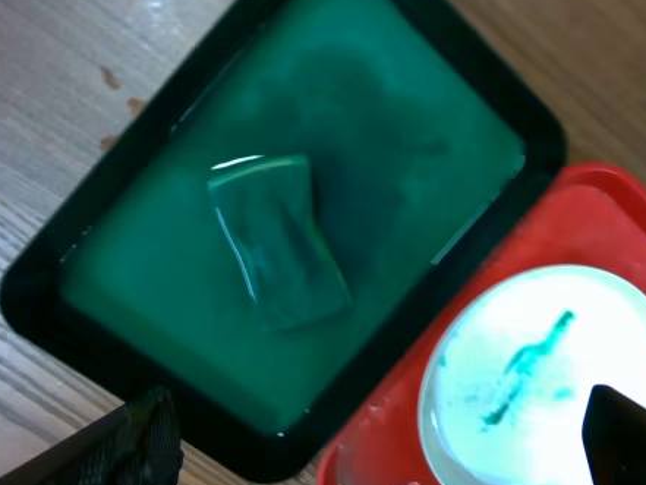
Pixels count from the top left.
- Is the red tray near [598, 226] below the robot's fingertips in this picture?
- no
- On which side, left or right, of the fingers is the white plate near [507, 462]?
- right
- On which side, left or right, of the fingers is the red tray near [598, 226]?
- right
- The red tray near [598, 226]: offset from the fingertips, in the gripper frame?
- right 14.7cm, down 6.0cm, forward 22.6cm
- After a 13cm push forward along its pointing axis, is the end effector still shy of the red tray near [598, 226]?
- yes
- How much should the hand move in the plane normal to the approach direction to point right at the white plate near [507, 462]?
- right 9.0cm, down 21.9cm
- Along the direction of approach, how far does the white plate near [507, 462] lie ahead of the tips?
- 16.7cm
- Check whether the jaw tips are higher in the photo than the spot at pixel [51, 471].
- yes
